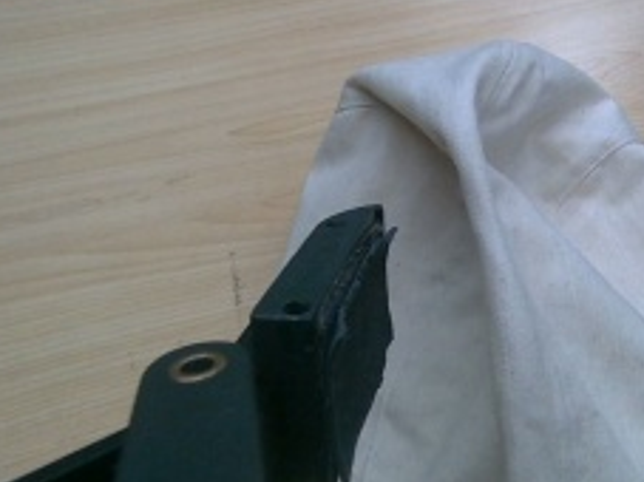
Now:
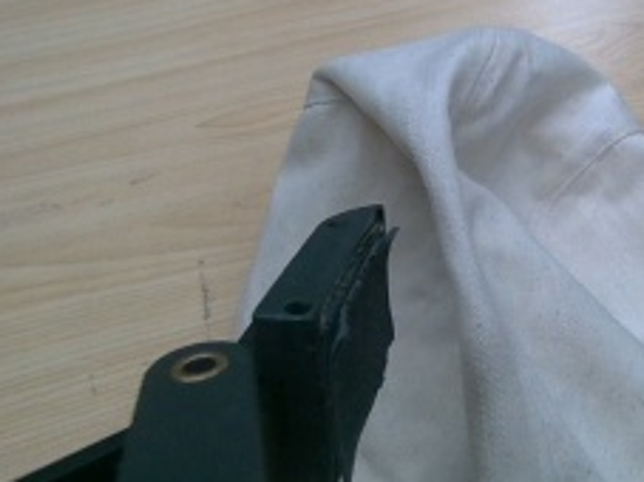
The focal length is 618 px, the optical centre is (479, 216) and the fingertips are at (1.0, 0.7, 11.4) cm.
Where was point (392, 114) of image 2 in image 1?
[425, 108]
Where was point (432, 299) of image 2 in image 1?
[451, 282]
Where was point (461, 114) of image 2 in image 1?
[484, 111]
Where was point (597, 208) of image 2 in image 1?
[599, 209]
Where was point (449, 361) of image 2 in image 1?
[469, 333]
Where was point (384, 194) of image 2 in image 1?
[405, 189]
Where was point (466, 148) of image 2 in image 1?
[489, 142]
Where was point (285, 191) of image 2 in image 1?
[315, 187]
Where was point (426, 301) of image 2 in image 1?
[445, 285]
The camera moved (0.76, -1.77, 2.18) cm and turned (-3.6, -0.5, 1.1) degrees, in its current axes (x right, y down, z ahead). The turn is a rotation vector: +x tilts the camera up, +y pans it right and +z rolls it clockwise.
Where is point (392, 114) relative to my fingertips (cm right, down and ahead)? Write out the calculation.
Match in image 1: (425, 108)
Lens distortion: small
Corrected for the turn = (425, 108) rotated by (3.6, 0.5, -1.1) degrees = (427, 69)
Shift in y = 69 - 114 = -45 px
Pixels from centre = 69 - 216 = -147 px
Depth = (focal length * move down - pixels from centre * move ahead) / shift = (618 * (-1.77) - (-147) * 2.18) / (-45) = (-1093.86 - (-320.46)) / (-45) = -773.4 / (-45) = 17.2 cm
Right of the camera = (x - centre x) * depth / focal length = (392 - 479) * 17.2 / 618 = -2.4 cm
Down from the camera = (y - centre y) * depth / focal length = (114 - 216) * 17.2 / 618 = -2.8 cm
From the fingertips = (right, down, depth) - fingertips = (-2.4, -2.8, 17.2) - (1.0, 0.7, 11.4) = (-3.4, -3.5, 5.8) cm
Between the fingers? no
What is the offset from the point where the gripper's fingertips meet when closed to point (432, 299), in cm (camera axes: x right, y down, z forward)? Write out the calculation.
Match in image 1: (451, 282)
Lens distortion: small
Corrected for the turn = (451, 282) rotated by (3.6, 0.5, -1.1) degrees = (457, 243)
Shift in y = 243 - 299 = -56 px
Pixels from centre = 243 - 216 = 27 px
Depth = (focal length * move down - pixels from centre * move ahead) / shift = (618 * (-1.77) - 27 * 2.18) / (-56) = (-1093.86 - 58.86) / (-56) = -1152.72 / (-56) = 20.6 cm
Right of the camera = (x - centre x) * depth / focal length = (432 - 479) * 20.6 / 618 = -1.6 cm
Down from the camera = (y - centre y) * depth / focal length = (299 - 216) * 20.6 / 618 = 2.8 cm
From the fingertips = (right, down, depth) - fingertips = (-1.6, 2.8, 20.6) - (1.0, 0.7, 11.4) = (-2.6, 2.1, 9.2) cm
Between the fingers? no
